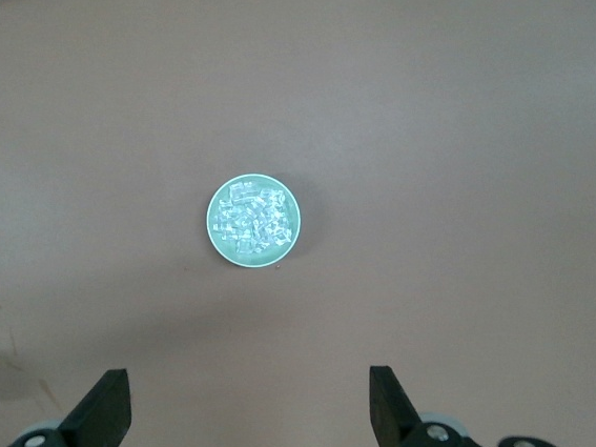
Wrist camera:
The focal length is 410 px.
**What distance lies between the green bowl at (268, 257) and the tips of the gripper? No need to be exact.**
roughly 17 in

